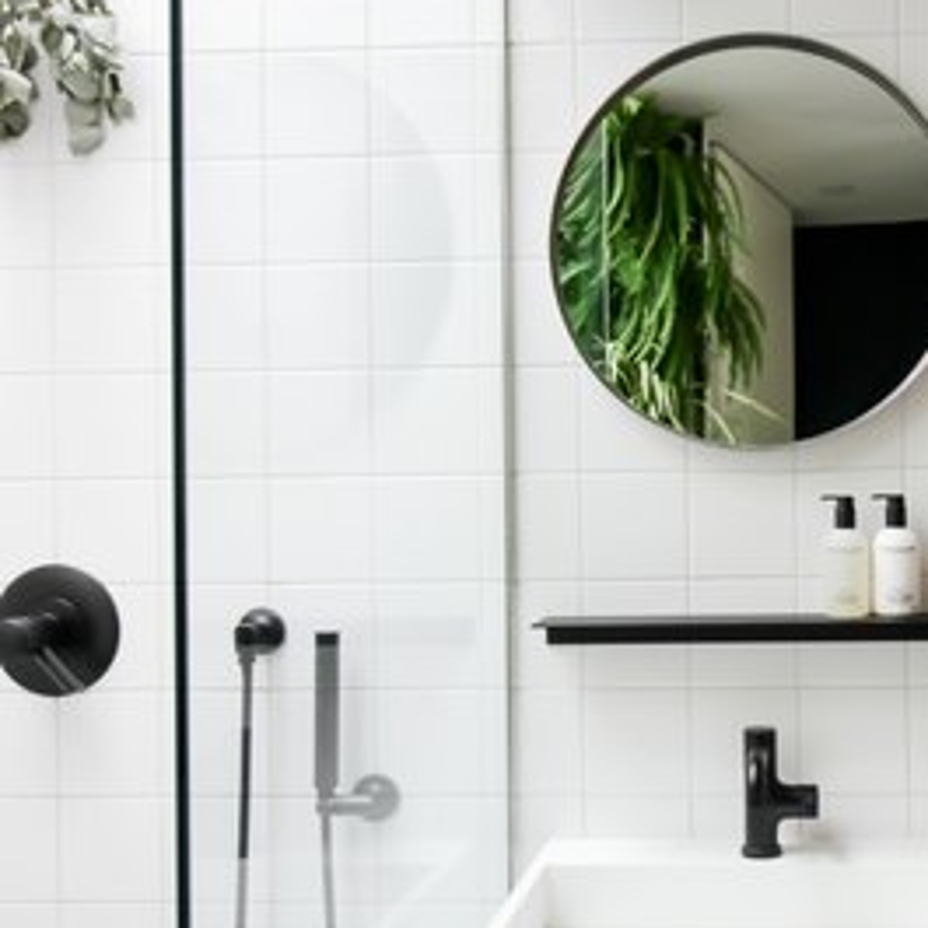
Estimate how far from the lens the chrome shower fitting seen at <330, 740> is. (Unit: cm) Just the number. 154
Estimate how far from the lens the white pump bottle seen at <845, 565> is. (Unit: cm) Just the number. 206
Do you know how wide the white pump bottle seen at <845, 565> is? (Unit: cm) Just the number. 7
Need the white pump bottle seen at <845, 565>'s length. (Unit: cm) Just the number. 17
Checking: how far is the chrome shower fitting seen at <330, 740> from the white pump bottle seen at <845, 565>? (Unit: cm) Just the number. 81
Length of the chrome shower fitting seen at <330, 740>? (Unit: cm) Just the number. 21
